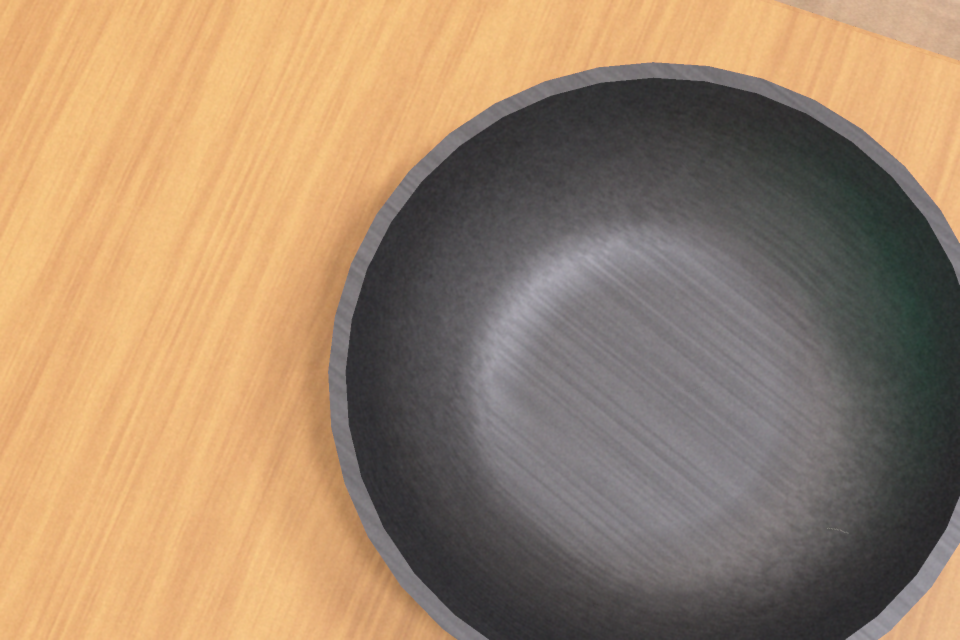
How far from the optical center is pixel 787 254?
12.06 inches

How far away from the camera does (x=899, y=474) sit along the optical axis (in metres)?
0.29

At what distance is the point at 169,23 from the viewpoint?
33.4 centimetres

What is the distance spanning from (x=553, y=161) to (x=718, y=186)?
0.03 metres

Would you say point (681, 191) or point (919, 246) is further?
point (681, 191)

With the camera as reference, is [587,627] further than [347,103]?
No

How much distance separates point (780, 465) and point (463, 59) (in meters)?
0.10

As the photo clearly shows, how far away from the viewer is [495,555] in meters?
0.29

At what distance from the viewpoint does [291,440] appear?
31.1 centimetres

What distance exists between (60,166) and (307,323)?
60mm

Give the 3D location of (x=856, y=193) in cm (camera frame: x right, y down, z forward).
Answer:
(6.7, -2.3, 29.4)

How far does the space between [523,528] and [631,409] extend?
0.099 ft

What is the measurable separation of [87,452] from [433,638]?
0.07 meters

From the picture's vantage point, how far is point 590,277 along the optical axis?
0.31m

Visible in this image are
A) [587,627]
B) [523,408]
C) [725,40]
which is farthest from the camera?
[725,40]

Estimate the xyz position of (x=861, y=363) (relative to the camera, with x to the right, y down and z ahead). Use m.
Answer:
(0.070, 0.008, 0.299)

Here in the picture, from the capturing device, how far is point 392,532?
276 mm

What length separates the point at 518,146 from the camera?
11.77 inches

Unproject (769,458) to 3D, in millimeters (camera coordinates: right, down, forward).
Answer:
(53, 25, 301)

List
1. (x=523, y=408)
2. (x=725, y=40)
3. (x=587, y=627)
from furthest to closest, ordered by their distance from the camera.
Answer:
(x=725, y=40) → (x=523, y=408) → (x=587, y=627)

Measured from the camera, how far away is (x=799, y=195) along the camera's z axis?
0.30m

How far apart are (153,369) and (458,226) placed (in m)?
0.07

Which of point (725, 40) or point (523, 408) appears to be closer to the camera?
point (523, 408)
